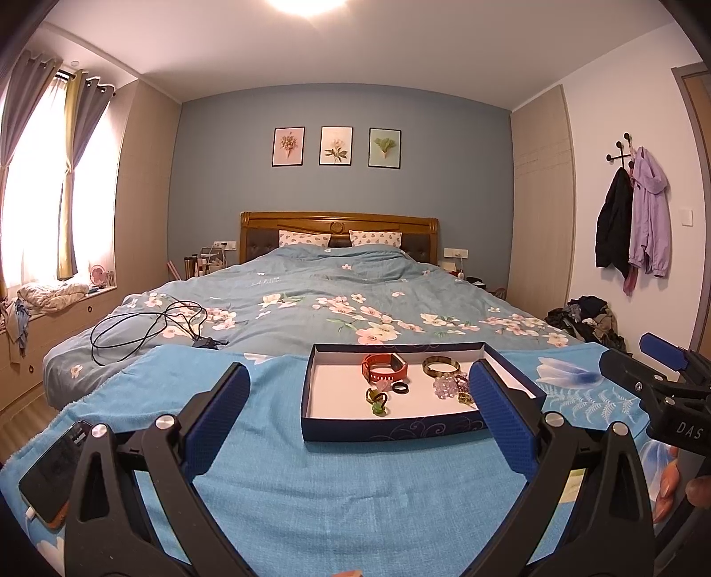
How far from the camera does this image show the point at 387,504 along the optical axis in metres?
0.171

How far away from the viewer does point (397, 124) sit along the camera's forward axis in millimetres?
2269

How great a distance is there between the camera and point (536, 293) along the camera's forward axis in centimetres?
208.8

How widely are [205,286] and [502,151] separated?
2891 millimetres

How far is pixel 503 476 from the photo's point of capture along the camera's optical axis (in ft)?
0.612

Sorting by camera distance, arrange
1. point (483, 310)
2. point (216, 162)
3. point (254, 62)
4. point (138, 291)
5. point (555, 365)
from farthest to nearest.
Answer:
point (216, 162) > point (138, 291) > point (254, 62) > point (483, 310) > point (555, 365)

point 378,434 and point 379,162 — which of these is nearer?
point 378,434

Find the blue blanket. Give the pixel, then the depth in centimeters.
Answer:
(337, 493), 18.2 centimeters

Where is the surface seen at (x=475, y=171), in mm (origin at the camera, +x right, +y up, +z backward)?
(1154, 1136, -2370)

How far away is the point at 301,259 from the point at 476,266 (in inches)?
66.73

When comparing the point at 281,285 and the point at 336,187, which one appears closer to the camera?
the point at 281,285

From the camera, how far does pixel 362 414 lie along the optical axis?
0.298m

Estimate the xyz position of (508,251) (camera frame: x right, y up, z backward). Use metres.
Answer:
(1.560, 0.357, -2.534)

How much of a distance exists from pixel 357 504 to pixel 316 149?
2605mm

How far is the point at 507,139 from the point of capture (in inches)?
90.56

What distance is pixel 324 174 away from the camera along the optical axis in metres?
2.348

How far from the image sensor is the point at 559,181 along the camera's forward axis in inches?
66.86

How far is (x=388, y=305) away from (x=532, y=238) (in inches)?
74.93
